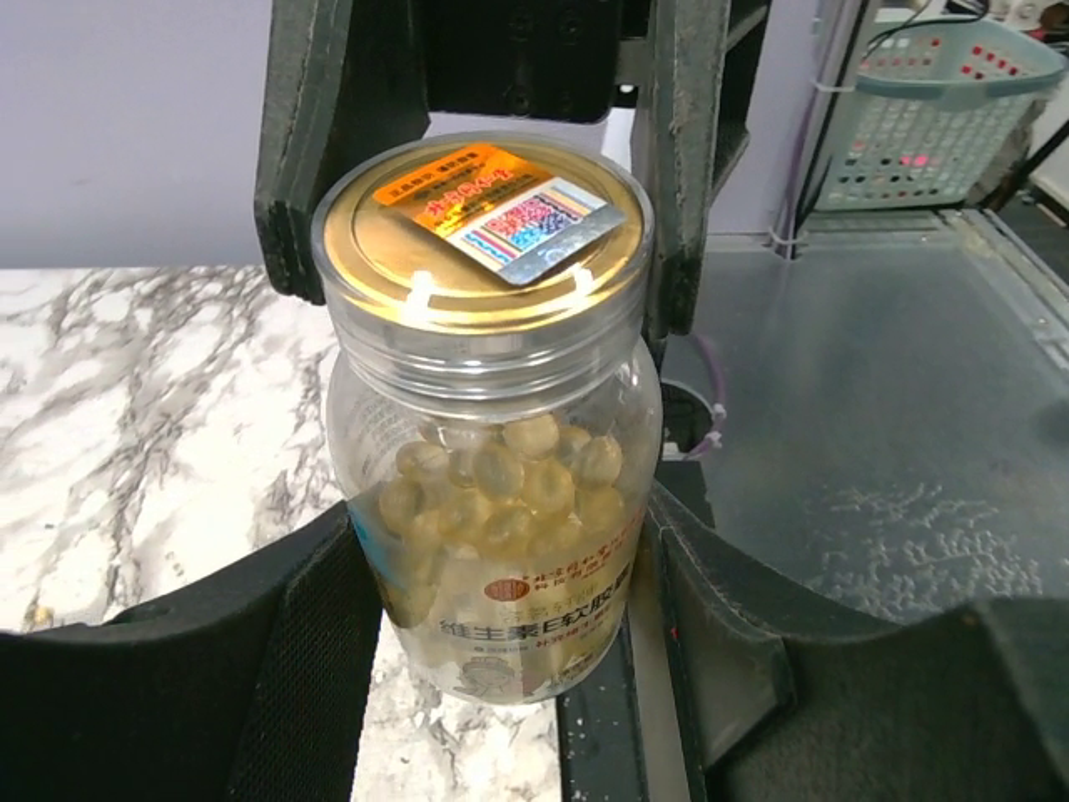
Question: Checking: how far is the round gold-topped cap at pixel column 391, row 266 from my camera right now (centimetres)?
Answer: Roughly 7.0 cm from the viewpoint.

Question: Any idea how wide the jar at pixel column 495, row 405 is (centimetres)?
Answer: The jar at pixel column 495, row 405: about 4.6 cm.

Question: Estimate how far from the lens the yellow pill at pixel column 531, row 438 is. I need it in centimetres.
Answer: About 8.0 cm.

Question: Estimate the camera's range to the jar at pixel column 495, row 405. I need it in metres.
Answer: It's about 0.073 m away.

